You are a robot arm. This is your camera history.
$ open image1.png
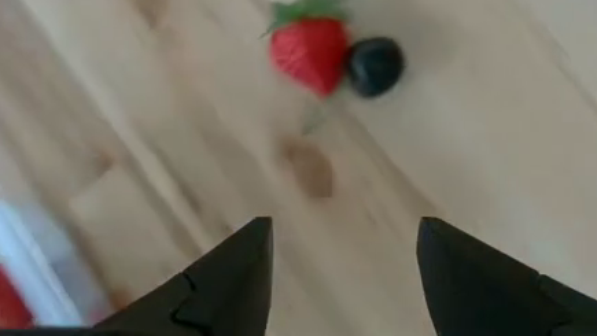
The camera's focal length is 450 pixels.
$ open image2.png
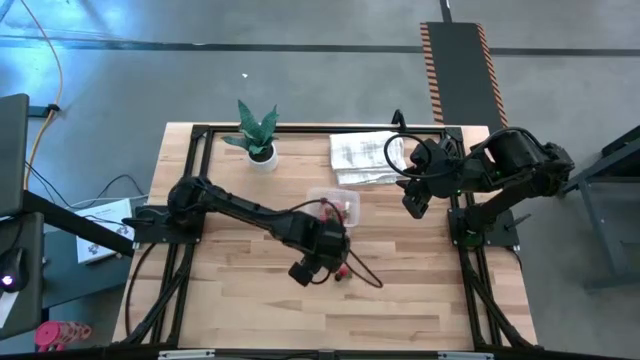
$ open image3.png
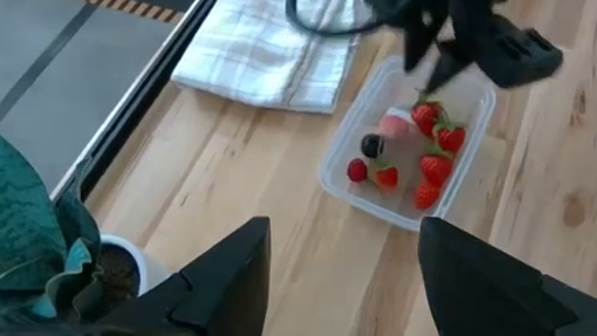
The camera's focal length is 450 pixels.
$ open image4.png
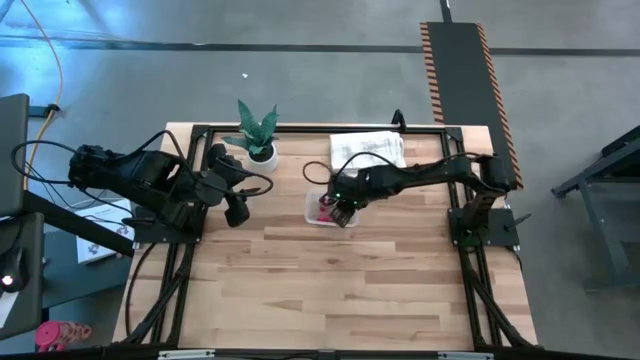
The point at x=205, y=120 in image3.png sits 21 inches from the camera.
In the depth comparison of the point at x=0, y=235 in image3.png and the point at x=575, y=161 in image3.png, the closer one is the point at x=0, y=235 in image3.png.
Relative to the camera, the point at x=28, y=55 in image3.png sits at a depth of 75 inches.
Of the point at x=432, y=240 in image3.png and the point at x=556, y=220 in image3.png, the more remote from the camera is the point at x=556, y=220 in image3.png.
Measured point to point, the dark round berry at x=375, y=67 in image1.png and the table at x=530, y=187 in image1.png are 3 inches apart.
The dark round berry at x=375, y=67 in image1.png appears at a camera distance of 7 inches.
